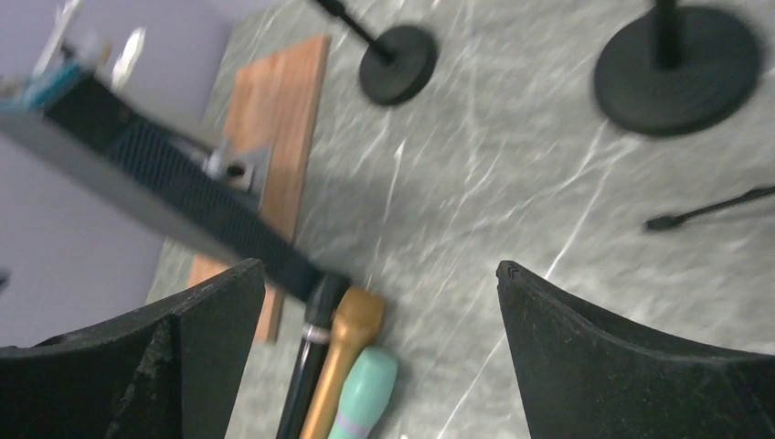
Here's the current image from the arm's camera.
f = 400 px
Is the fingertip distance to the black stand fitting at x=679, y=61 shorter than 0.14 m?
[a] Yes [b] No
b
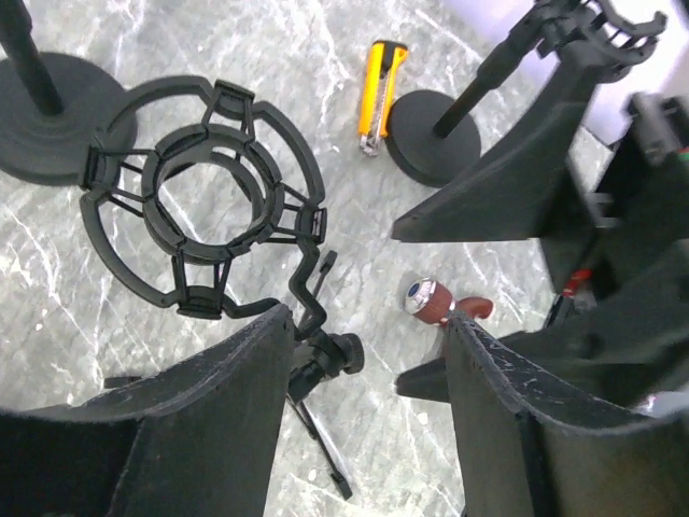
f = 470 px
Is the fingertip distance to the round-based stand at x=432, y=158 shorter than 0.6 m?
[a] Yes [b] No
a
